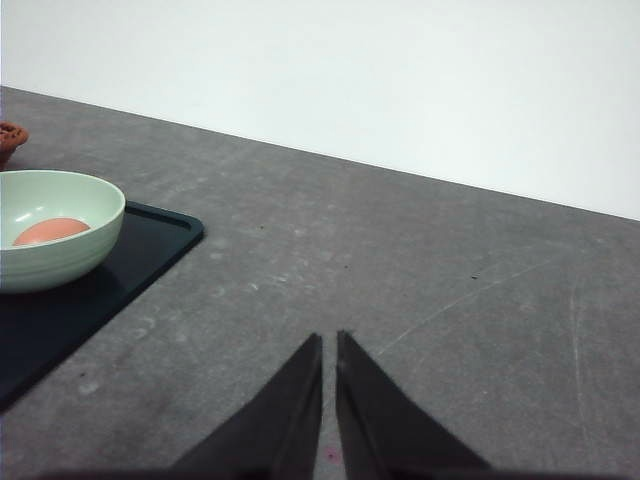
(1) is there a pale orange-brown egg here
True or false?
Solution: true
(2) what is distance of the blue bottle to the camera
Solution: can't see any blue bottle
